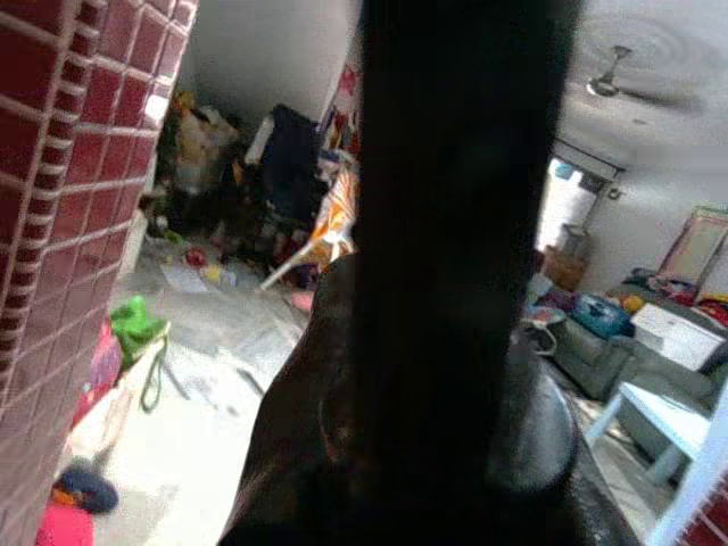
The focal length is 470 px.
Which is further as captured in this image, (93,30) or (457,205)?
(93,30)

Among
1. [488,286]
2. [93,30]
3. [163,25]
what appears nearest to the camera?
[488,286]

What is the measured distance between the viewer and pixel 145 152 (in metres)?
0.41

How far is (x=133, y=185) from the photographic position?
0.42 meters

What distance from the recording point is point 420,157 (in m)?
0.06

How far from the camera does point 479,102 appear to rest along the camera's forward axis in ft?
0.20

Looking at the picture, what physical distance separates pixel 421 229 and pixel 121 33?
347 mm

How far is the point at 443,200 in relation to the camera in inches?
2.51

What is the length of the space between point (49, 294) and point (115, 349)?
0.52 m

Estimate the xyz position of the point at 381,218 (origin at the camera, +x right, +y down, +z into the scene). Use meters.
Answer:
(0.002, -0.007, 0.065)

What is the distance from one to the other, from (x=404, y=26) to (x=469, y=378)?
0.05 m

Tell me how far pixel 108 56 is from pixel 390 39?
1.085 ft

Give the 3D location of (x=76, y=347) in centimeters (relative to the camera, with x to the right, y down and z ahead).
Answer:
(-27.3, 7.4, 43.2)

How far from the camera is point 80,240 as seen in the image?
36.2 centimetres

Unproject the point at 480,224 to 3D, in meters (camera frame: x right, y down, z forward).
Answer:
(0.016, -0.006, 0.064)

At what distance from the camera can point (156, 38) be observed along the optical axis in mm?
361

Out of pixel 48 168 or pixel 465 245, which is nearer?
pixel 465 245

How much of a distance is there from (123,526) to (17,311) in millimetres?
928

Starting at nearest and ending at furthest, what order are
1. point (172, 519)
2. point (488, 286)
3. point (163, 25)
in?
point (488, 286), point (163, 25), point (172, 519)

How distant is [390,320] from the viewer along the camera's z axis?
0.198 ft

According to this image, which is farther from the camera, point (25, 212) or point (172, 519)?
point (172, 519)

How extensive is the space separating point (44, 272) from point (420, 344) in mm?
370

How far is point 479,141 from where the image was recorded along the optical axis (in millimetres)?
62
